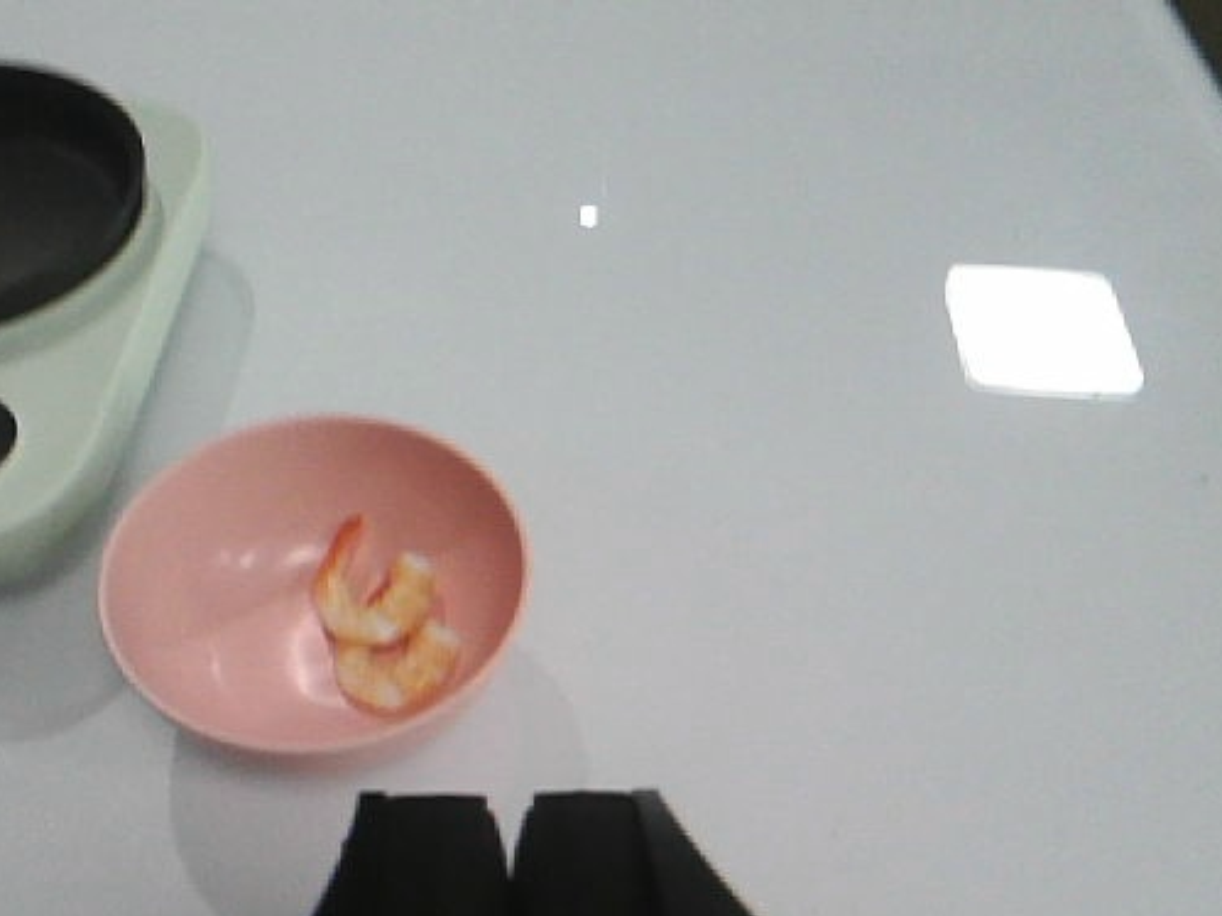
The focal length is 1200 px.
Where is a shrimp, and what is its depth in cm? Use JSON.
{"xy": [393, 679], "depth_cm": 40.1}
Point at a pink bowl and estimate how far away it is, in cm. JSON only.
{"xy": [214, 552], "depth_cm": 41.4}
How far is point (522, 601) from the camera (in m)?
0.367
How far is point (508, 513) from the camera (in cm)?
39.3
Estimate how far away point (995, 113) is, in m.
0.641
